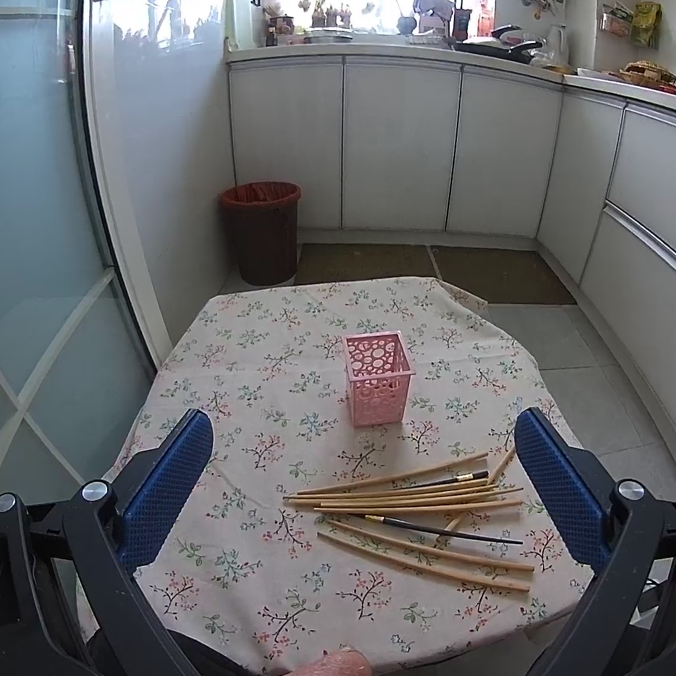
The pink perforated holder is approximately 0.076 metres in width.
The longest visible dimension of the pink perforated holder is 0.125 metres.
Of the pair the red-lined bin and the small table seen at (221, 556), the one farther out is the red-lined bin.
